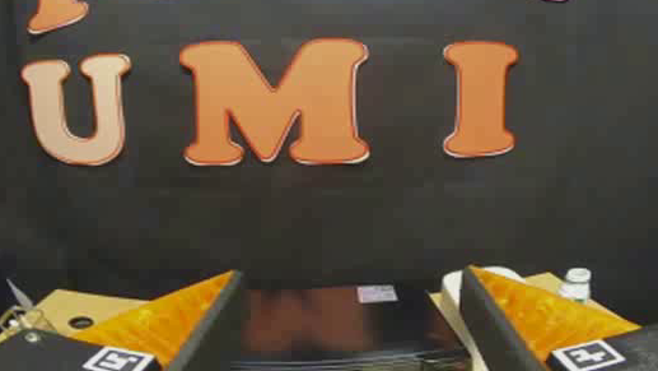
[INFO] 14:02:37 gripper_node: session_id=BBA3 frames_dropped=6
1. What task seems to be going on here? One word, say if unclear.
Unclear
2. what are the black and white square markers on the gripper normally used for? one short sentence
They let a camera track the position of the part they're attached to.
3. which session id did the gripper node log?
Session ID BBA3
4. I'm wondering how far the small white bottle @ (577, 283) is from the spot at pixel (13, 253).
1226 mm
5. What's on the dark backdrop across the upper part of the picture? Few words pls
Large orange and tan cutout letters
